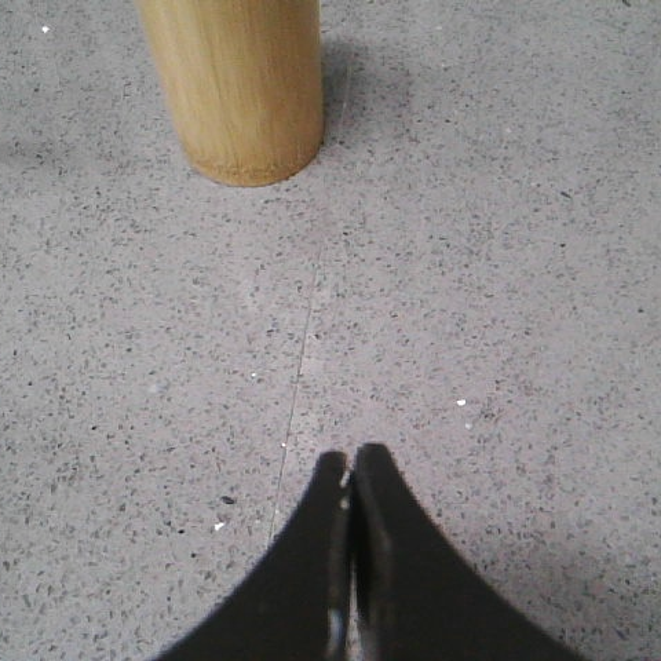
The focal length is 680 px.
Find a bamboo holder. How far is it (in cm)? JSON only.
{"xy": [234, 86], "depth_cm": 29.6}
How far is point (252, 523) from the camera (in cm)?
26.6
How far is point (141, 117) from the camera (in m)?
0.380
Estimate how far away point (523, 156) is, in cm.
36.7
